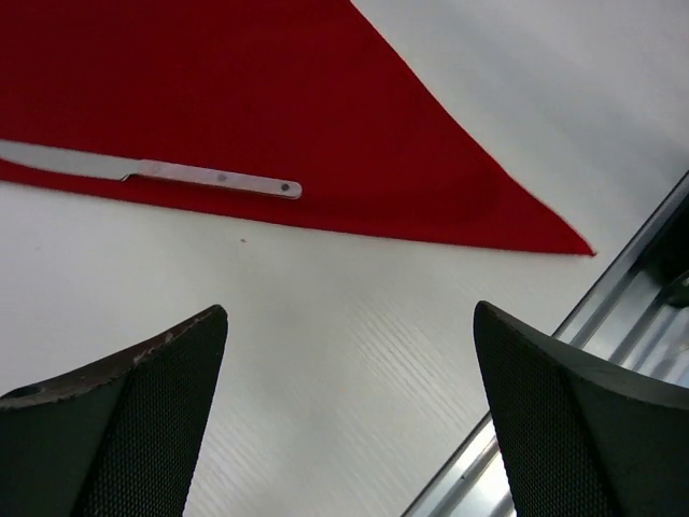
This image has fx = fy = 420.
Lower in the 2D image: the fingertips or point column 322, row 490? point column 322, row 490
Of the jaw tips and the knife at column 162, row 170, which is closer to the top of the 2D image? the knife at column 162, row 170
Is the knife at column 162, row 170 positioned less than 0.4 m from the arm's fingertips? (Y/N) Y
